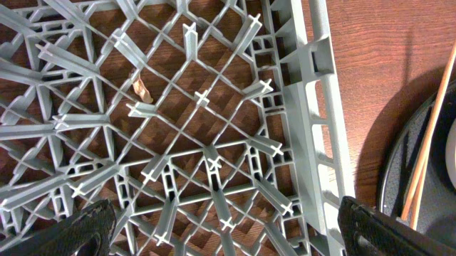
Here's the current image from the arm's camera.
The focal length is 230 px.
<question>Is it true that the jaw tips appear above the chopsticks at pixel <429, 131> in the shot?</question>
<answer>No</answer>
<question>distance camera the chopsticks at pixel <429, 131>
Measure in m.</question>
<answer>~0.294 m</answer>
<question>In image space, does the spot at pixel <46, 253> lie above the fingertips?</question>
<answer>No</answer>
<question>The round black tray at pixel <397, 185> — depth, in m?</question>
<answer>~0.308 m</answer>
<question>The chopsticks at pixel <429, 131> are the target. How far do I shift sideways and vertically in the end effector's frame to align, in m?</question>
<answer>Right: 0.259 m, down: 0.061 m</answer>
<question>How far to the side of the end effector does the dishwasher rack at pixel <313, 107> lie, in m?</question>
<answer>Right: 0.083 m</answer>
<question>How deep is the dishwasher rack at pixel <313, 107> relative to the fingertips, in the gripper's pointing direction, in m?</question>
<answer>~0.142 m</answer>
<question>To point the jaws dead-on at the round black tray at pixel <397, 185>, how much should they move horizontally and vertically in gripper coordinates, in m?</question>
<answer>Right: 0.227 m, down: 0.133 m</answer>
